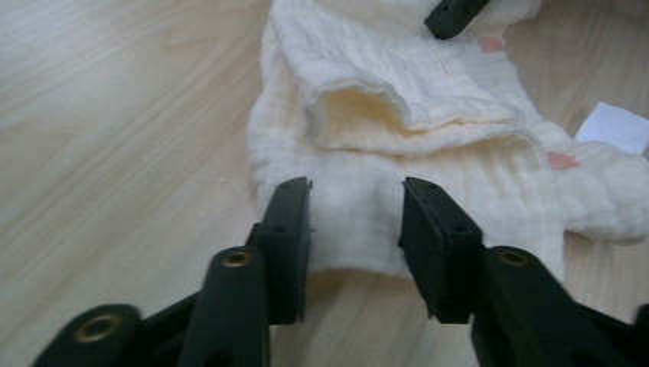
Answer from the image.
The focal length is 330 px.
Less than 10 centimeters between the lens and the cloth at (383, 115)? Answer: No
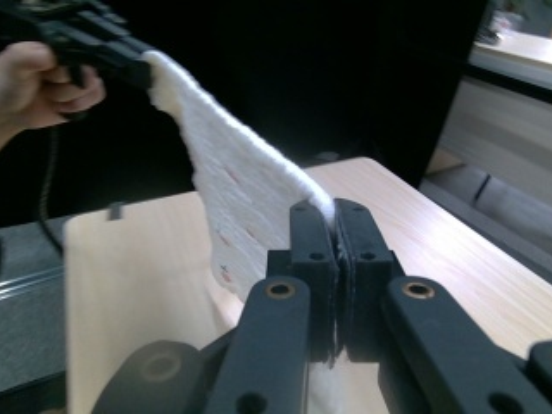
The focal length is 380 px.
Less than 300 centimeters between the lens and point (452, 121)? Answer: Yes
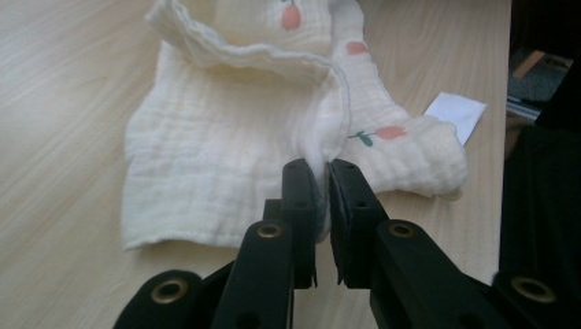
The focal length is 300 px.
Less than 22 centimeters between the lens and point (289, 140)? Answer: Yes
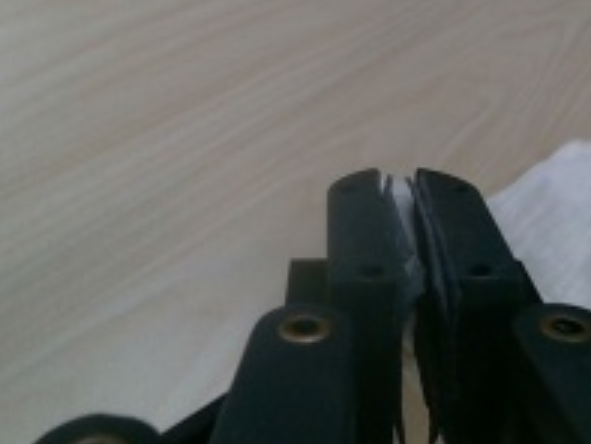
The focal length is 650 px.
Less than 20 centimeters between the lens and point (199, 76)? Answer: No
